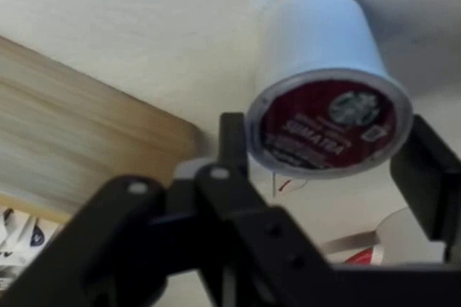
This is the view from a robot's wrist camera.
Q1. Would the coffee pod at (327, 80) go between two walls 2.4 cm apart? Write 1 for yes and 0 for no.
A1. 0

